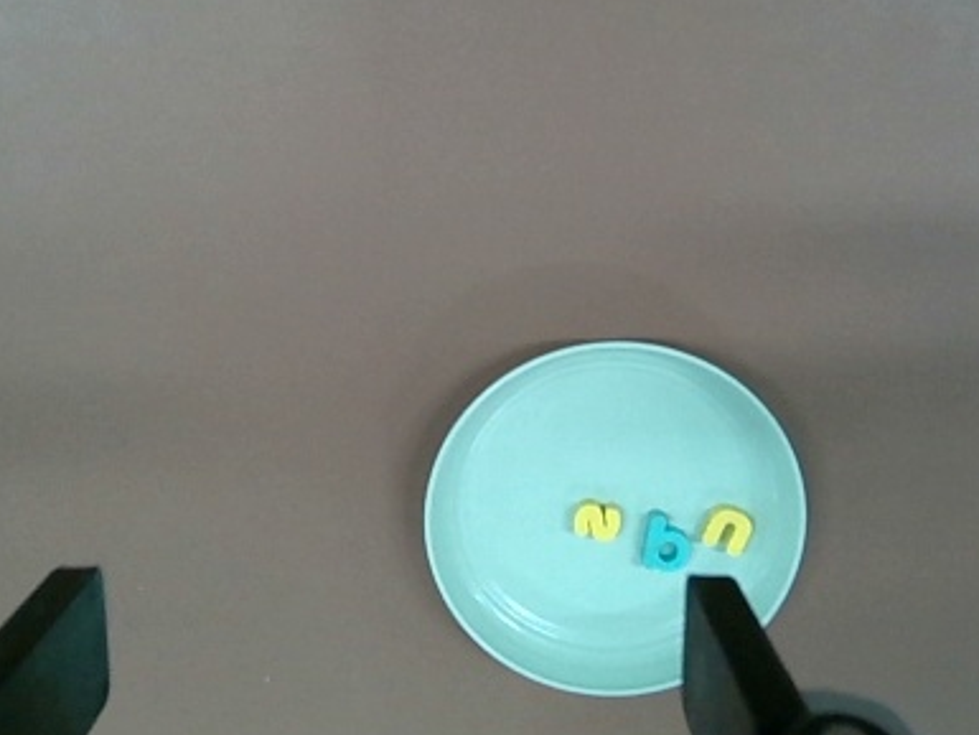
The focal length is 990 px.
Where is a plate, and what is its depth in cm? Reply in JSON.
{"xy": [591, 438], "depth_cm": 52.5}
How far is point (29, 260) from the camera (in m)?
0.524
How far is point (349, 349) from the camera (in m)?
0.525
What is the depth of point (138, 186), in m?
0.515
